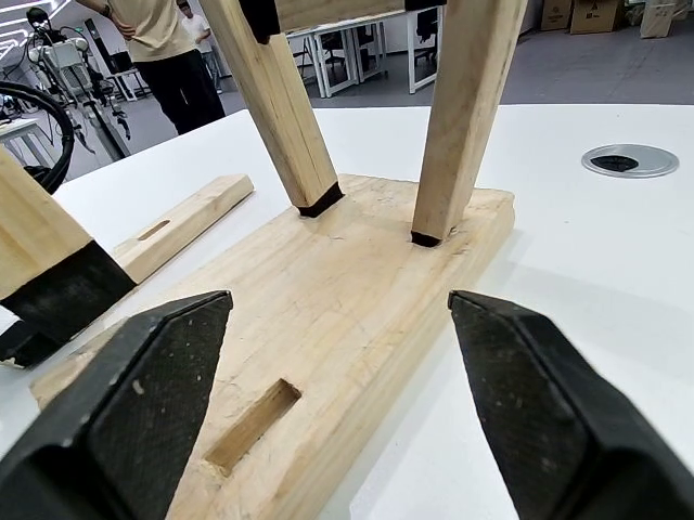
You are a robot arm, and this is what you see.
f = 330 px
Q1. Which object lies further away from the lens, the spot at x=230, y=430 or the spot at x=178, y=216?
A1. the spot at x=178, y=216

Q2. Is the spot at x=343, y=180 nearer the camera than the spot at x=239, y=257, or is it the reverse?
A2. the spot at x=239, y=257

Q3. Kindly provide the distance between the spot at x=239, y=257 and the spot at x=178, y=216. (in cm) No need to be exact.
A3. 12 centimetres

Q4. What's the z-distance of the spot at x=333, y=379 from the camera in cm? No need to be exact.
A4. 13 centimetres

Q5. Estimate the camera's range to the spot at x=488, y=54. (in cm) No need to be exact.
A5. 13 centimetres

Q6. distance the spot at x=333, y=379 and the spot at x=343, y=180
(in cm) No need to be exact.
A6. 19 centimetres

